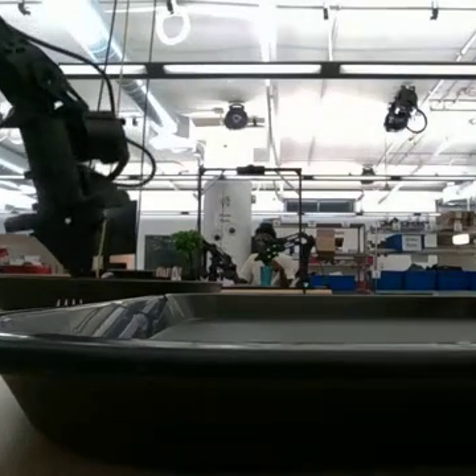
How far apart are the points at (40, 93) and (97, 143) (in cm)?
9.1
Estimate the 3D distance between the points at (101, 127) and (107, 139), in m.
0.018
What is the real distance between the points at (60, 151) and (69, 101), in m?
0.067
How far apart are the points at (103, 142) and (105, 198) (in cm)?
12.7
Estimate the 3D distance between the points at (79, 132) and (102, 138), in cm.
2.9
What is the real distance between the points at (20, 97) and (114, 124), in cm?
11.8
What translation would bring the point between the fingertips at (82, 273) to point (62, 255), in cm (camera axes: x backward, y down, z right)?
0.9, -2.4, -2.2
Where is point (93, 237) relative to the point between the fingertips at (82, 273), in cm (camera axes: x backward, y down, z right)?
0.7, -4.8, 1.8
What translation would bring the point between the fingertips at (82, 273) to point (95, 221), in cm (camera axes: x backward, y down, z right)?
0.9, -6.9, 2.2
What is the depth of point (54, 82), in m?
0.542
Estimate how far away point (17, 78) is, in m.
0.518
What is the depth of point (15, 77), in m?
0.518
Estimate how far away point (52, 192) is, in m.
0.545
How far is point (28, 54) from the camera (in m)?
0.522
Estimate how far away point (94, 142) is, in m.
0.592
